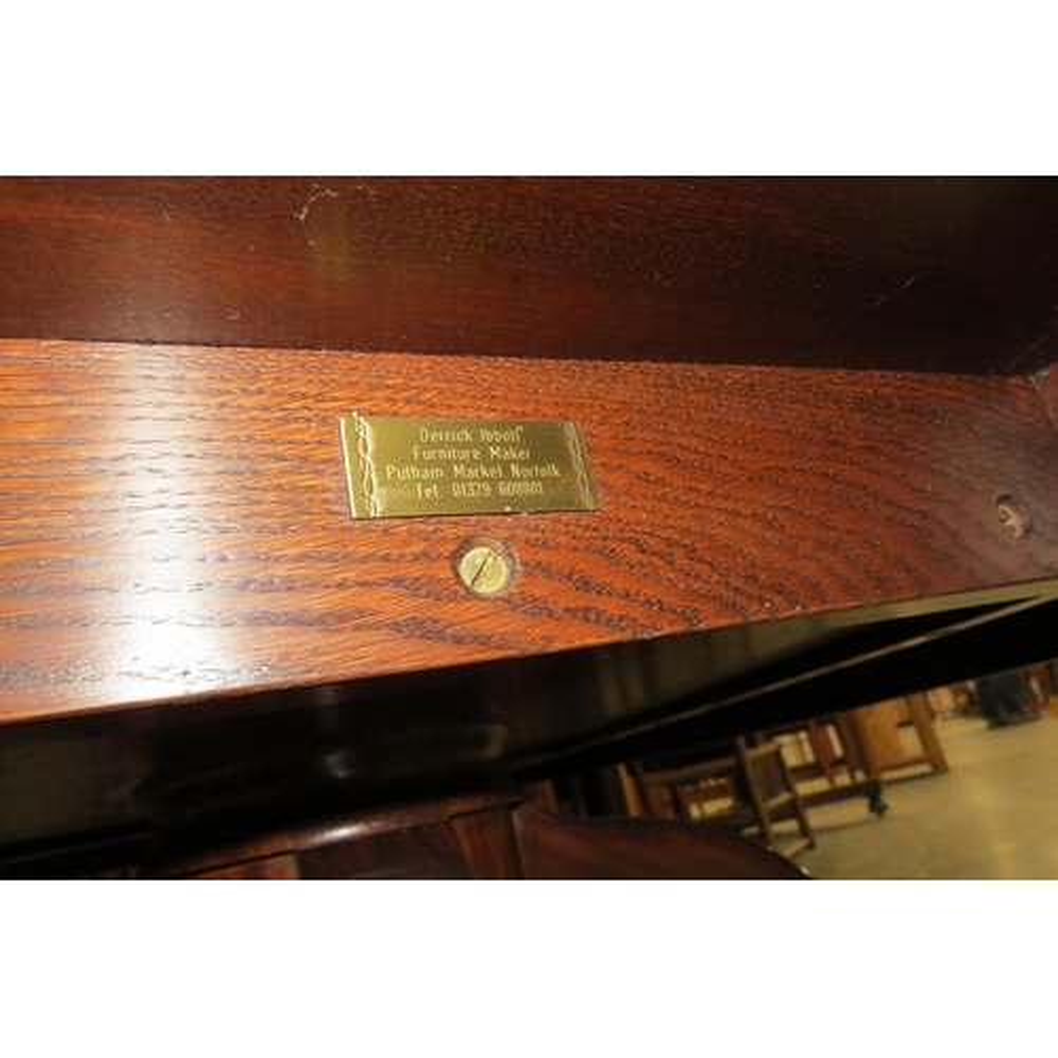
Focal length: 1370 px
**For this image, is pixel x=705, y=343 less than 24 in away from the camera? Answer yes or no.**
No

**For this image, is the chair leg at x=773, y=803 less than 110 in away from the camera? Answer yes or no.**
No

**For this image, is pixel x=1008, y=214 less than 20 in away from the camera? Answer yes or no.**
No

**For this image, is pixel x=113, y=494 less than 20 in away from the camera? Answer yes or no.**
No

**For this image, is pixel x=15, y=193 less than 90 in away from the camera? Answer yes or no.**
Yes

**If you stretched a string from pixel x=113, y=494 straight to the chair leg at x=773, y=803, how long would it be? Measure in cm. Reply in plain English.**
As the crow flies, pixel x=113, y=494 to the chair leg at x=773, y=803 is 408.2 cm.

